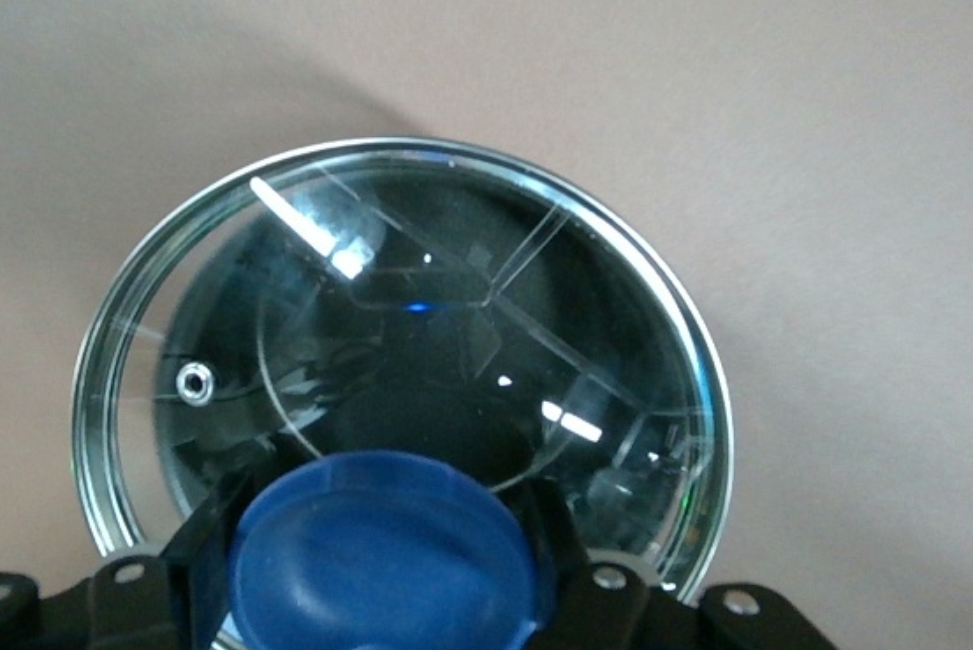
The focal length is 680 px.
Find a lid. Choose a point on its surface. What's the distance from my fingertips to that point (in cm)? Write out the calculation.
Where the fingertips would meet: at (388, 533), depth ≈ 16.4 cm
Lid: at (412, 295), depth ≈ 21.8 cm
Forward = object depth - fingertip depth = 21.8 - 16.4 = 5.4 cm
Right of the fingertips ≈ 0.4 cm
Down from the fingertips ≈ -5.6 cm
Straight-line distance = √(forward² + right² + down²) = √(5.4² + 0.4² + (-5.6)²) = 7.8 cm
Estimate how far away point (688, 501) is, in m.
0.182
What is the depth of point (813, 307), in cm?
28.7
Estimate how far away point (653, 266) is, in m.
0.174
